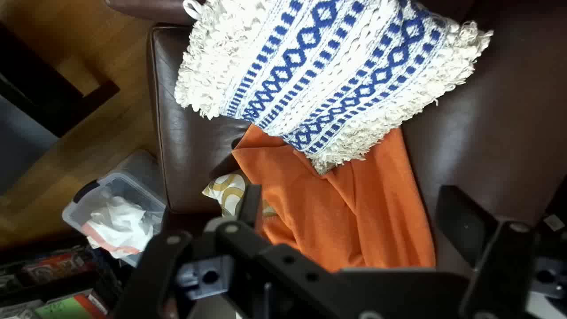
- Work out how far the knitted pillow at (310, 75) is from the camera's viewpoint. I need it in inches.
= 22.0
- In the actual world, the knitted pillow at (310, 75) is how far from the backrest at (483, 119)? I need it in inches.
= 13.5
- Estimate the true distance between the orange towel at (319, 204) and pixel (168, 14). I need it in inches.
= 21.2
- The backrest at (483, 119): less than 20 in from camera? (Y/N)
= N
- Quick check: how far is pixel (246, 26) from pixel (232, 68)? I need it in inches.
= 3.8
